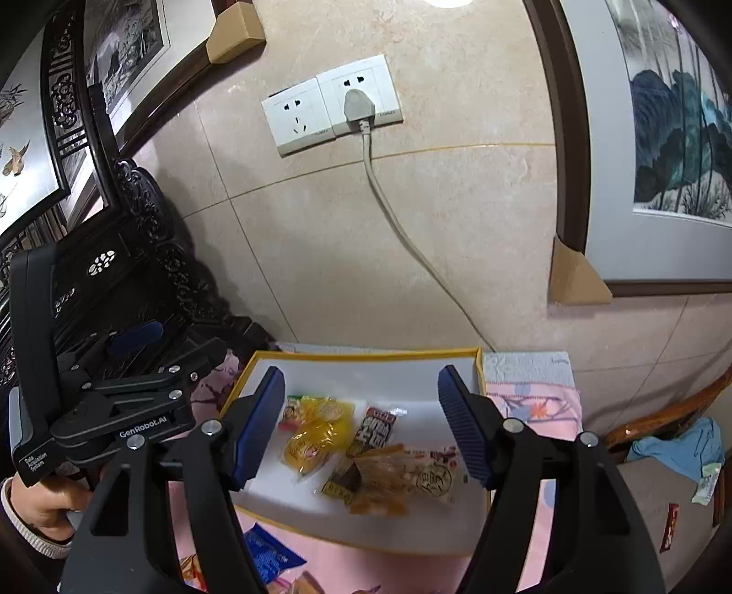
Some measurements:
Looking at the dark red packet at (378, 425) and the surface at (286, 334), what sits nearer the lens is the dark red packet at (378, 425).
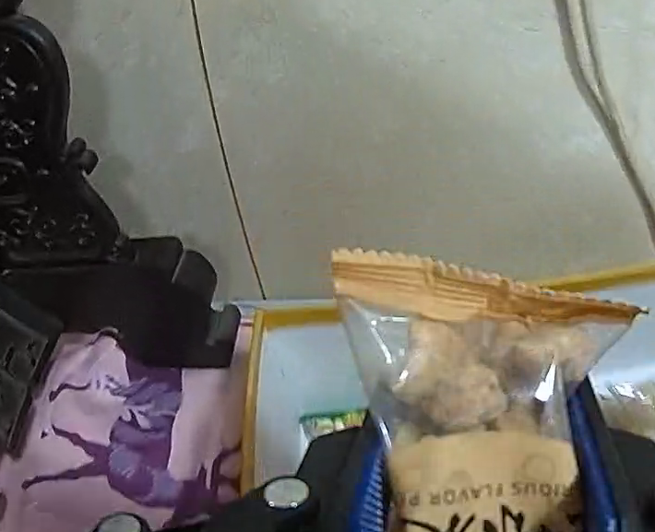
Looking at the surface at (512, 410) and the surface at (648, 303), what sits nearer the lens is the surface at (512, 410).
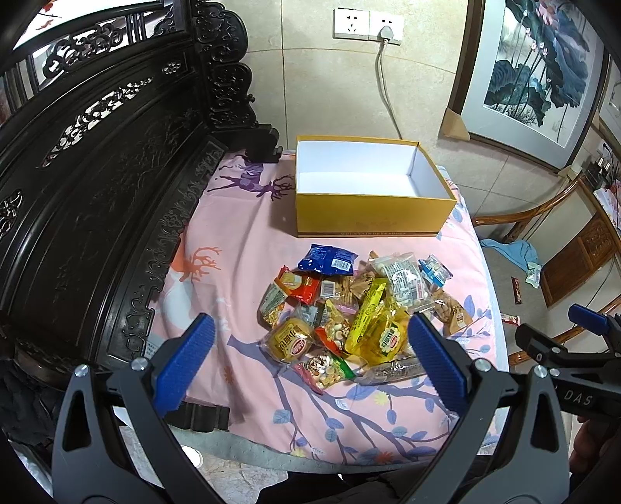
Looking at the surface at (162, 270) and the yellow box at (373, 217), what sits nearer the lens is the surface at (162, 270).
